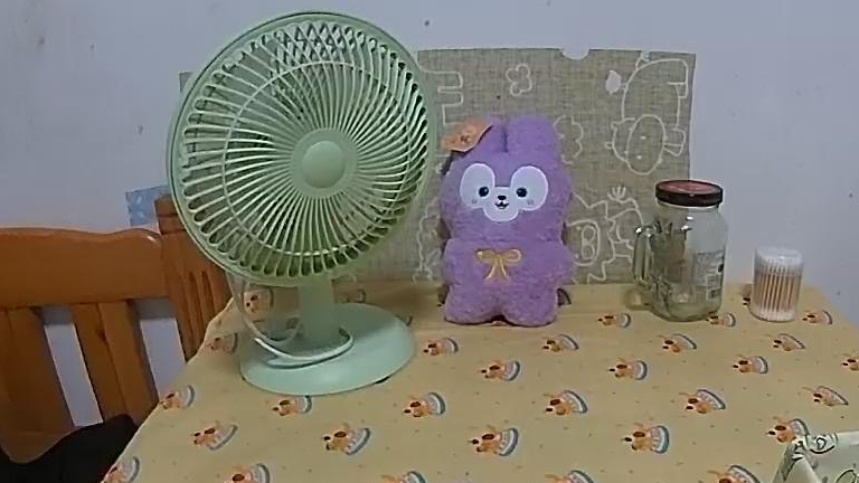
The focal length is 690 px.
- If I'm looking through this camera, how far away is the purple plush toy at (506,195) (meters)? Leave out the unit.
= 0.70
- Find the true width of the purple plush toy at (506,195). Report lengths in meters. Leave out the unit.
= 0.12
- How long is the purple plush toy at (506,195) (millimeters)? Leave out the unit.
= 216
